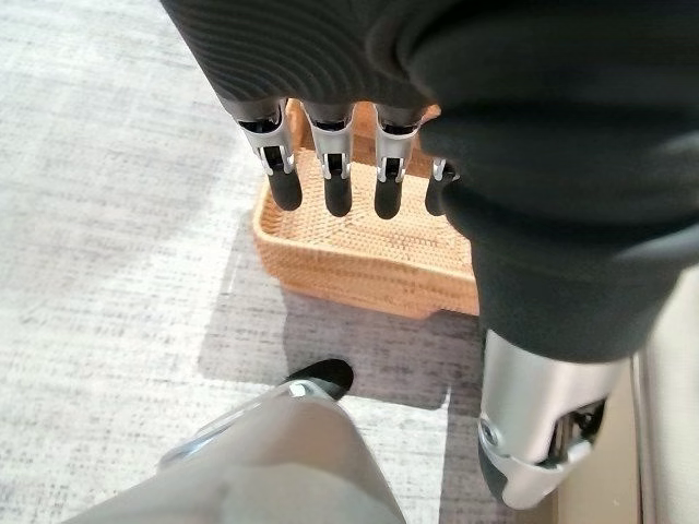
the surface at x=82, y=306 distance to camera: 51 centimeters.
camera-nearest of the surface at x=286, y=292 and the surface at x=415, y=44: The surface at x=415, y=44.
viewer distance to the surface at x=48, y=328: 49 centimeters.
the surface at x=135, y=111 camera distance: 64 centimeters.
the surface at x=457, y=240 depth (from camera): 52 centimeters.
